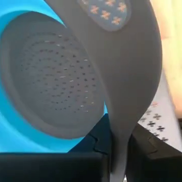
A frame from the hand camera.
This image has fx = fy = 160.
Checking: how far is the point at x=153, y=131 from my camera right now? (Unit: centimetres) I'd say 17.3 cm.
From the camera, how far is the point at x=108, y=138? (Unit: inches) The camera is 2.8 in from the point at x=108, y=138.
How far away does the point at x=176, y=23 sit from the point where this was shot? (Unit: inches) Depth: 10.1 in.
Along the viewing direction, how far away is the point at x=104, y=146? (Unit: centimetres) The depth is 6.3 cm.
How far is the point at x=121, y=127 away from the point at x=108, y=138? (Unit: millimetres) The distance is about 10 mm.
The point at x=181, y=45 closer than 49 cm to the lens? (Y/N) Y
